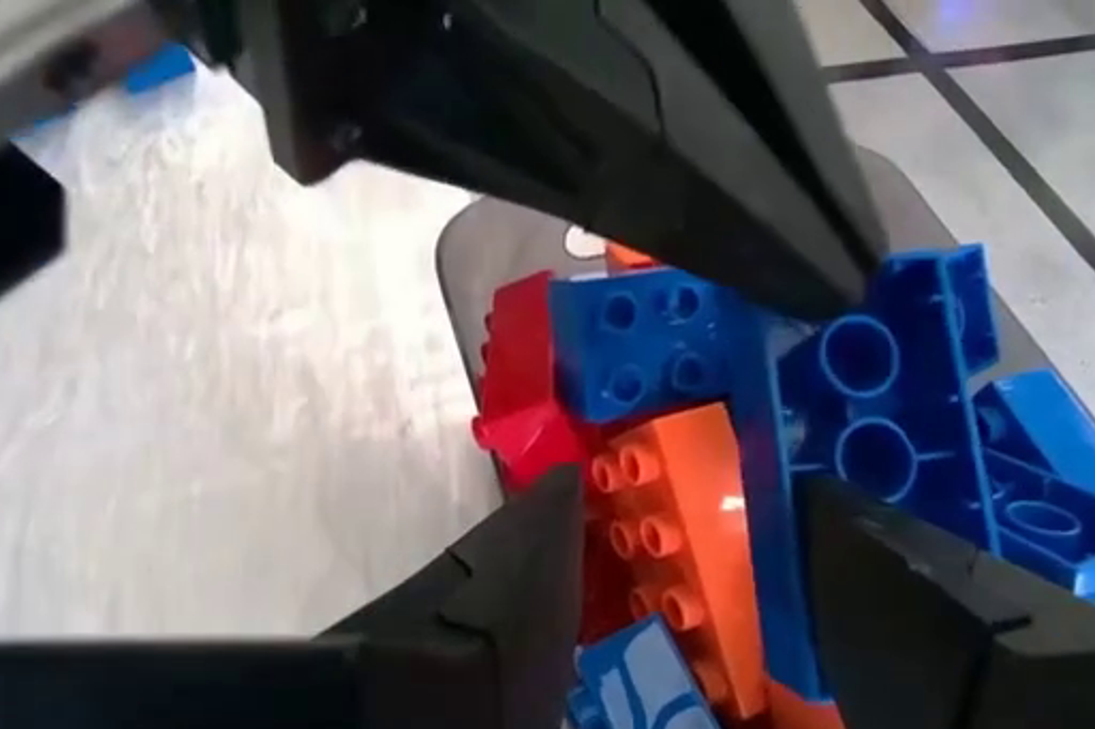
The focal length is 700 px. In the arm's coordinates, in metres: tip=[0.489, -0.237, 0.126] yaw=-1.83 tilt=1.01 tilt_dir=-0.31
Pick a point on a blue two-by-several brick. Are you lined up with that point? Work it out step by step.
Blue two-by-several brick: at (852, 407)
Going straight down, the gripper lands at: (644, 606)
Gap right in the image ≈ 0.028 m
Gap up in the image ≈ 0.013 m
Image right, in the arm's axes = (cos(yaw), sin(yaw)) = (cos(-1.83), sin(-1.83)) = (-0.256, -0.967)
Image up, in the arm's axes = (-sin(yaw), cos(yaw)) = (0.967, -0.256)
Move = gap right · image right + gap up · image up = 0.028 · (-0.256, -0.967) + 0.013 · (0.967, -0.256) = (0.005, -0.030) m
New position = tip + move = (0.489, -0.237) + (0.005, -0.030) = (0.494, -0.267) m
Length of the move = √(0.005² + (-0.030)²) = 0.030 m
Lined up (within 0.02 m)? 0.030 ≥ 0.02, so no
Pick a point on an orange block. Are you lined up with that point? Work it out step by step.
Orange block: at (666, 469)
Going straight down, the gripper lands at: (644, 606)
Gap right in the image ≈ 0.003 m
Gap up in the image ≈ 0.024 m
Image right, in the arm's axes = (cos(yaw), sin(yaw)) = (cos(-1.83), sin(-1.83)) = (-0.256, -0.967)
Image up, in the arm's axes = (-sin(yaw), cos(yaw)) = (0.967, -0.256)
Move = gap right · image right + gap up · image up = 0.003 · (-0.256, -0.967) + 0.024 · (0.967, -0.256) = (0.022, -0.009) m
New position = tip + move = (0.489, -0.237) + (0.022, -0.009) = (0.511, -0.246) m
Length of the move = √(0.022² + (-0.009)²) = 0.024 m
Lined up (within 0.02 m)? 0.024 ≥ 0.02, so no
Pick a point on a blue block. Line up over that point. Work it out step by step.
Blue block: at (638, 319)
Going straight down, the gripper lands at: (644, 606)
Gap right in the image ≈ -0.003 m
Gap up in the image ≈ 0.052 m
Image right, in the arm's axes = (cos(yaw), sin(yaw)) = (cos(-1.83), sin(-1.83)) = (-0.256, -0.967)
Image up, in the arm's axes = (-sin(yaw), cos(yaw)) = (0.967, -0.256)
Move = gap right · image right + gap up · image up = -0.003 · (-0.256, -0.967) + 0.052 · (0.967, -0.256) = (0.051, -0.010) m
New position = tip + move = (0.489, -0.237) + (0.051, -0.010) = (0.540, -0.247) m
Length of the move = √(0.051² + (-0.010)²) = 0.052 m
Already lined up (within 0.02 m)? 0.052 ≥ 0.02, so no
